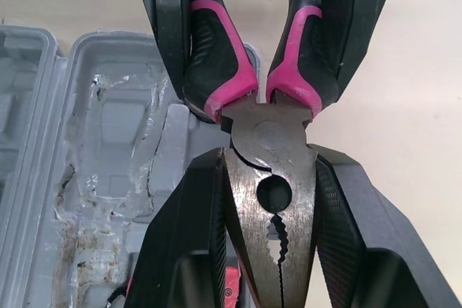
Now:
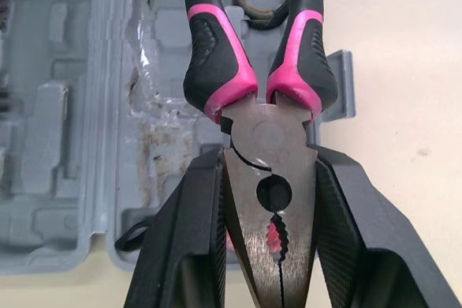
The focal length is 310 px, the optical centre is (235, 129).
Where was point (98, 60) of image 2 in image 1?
[28, 158]
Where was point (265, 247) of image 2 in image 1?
moved
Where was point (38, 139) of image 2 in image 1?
out of view
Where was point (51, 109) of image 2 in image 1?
out of view
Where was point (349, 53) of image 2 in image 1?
hidden
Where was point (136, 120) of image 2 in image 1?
[60, 225]
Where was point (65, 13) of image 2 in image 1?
[10, 103]
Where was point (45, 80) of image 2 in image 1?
out of view
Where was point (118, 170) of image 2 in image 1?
[31, 282]
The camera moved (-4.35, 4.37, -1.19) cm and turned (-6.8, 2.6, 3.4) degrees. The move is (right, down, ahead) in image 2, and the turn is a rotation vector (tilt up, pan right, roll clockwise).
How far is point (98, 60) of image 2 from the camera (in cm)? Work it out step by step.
In image 1: (28, 158)
Lens distortion: small
With the camera's turn undone = (28, 158) rotated by (6.8, -2.6, -3.4) degrees = (10, 134)
Parallax in x = 10 - 98 = -88 px
Pixels from centre = 10 - 235 = -225 px
Depth = (focal length · move right - pixels from centre · move ahead) / parallax = (310 · (-4.35) - (-225) · (-1.19)) / (-88) = (-1348.5 - 267.75) / (-88) = -1616.25 / (-88) = 18.4 cm
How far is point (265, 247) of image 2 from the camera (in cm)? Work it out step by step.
In image 1: it moved, so can't triangulate
Estimated depth ≈ 7.8 cm
